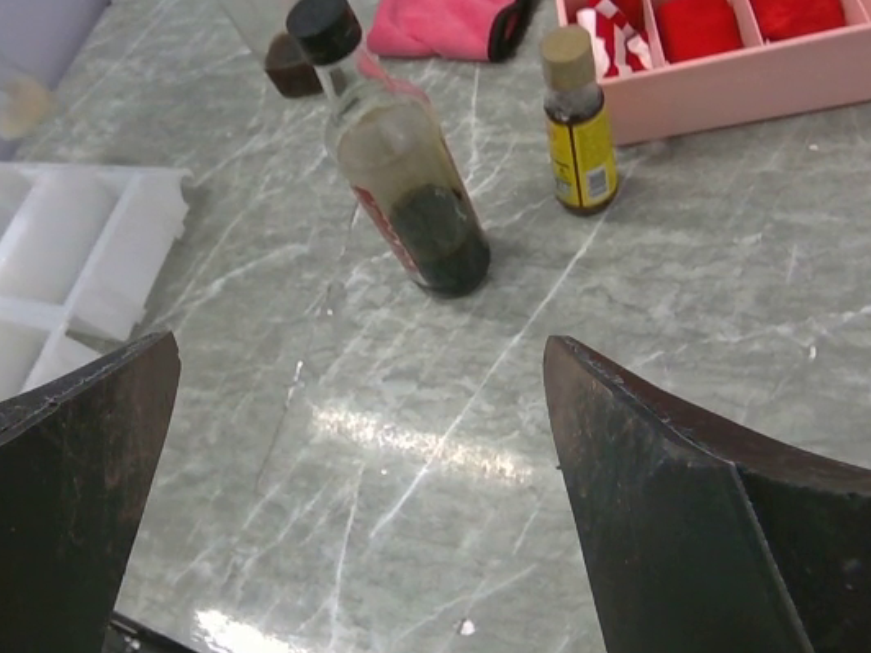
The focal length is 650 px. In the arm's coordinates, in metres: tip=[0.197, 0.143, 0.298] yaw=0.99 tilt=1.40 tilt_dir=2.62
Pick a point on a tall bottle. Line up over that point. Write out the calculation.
Tall bottle: pixel (387, 144)
Where the gripper would land: (549, 525)
Gap right in the picture ≈ -0.039 m
Gap up in the picture ≈ 0.173 m
Picture right, in the arm's axes = (cos(yaw), sin(yaw)) = (cos(0.99), sin(0.99)) = (0.549, 0.836)
Picture up, in the arm's axes = (-sin(yaw), cos(yaw)) = (-0.836, 0.549)
Move = gap right * picture right + gap up * picture up = -0.039 * (0.549, 0.836) + 0.173 * (-0.836, 0.549) = (-0.166, 0.062) m
New position = tip + move = (0.197, 0.143) + (-0.166, 0.062) = (0.031, 0.205) m
Length of the move = sqrt((-0.166)^2 + 0.062^2) = 0.177 m
Lined up before the move (within 0.02 m)? 0.177 >= 0.02, so no
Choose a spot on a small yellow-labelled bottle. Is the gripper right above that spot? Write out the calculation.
Small yellow-labelled bottle: pixel (575, 110)
Where the gripper would land: (549, 525)
Gap right in the picture ≈ 0.058 m
Gap up in the picture ≈ 0.223 m
Picture right, in the arm's axes = (cos(yaw), sin(yaw)) = (cos(0.99), sin(0.99)) = (0.549, 0.836)
Picture up, in the arm's axes = (-sin(yaw), cos(yaw)) = (-0.836, 0.549)
Move = gap right * picture right + gap up * picture up = 0.058 * (0.549, 0.836) + 0.223 * (-0.836, 0.549) = (-0.155, 0.171) m
New position = tip + move = (0.197, 0.143) + (-0.155, 0.171) = (0.042, 0.314) m
Length of the move = sqrt((-0.155)^2 + 0.171^2) = 0.231 m
Lined up (within 0.02 m)? 0.231 >= 0.02, so no
